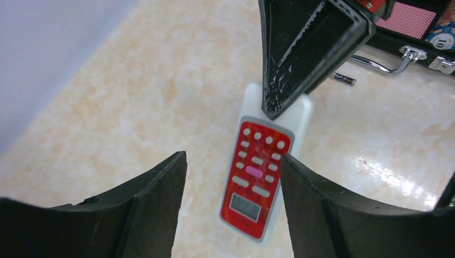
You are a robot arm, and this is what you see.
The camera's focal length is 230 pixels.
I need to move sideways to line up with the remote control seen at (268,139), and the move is 2.8cm right.
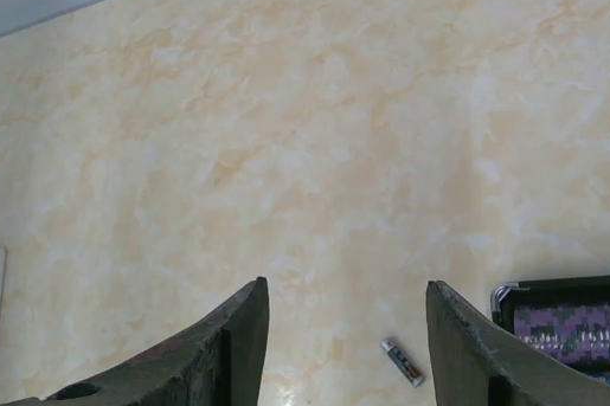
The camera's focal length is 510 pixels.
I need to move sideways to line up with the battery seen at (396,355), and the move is 3.1cm right.
